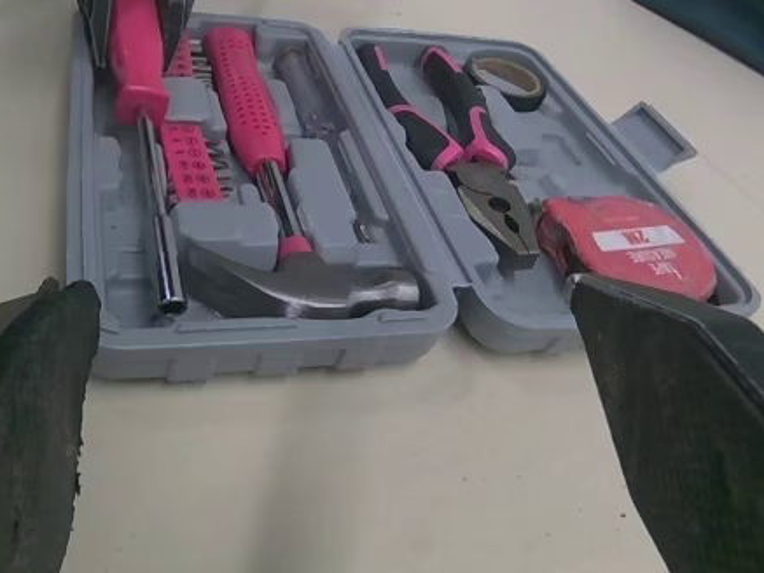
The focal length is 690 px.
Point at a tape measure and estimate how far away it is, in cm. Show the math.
Pixel: (626, 240)
Edge pixels: (537, 225), (713, 258)
Size in the image = √((713 − 537)² + (258 − 225)²) = 179 px
True size ≈ 6.7 cm
Depth = focal length × true size ÷ size in the image = 690 × 6.7 ÷ 179 = 25.8 cm
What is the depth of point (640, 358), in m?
0.08
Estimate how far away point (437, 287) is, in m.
0.23
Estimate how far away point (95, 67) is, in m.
0.28
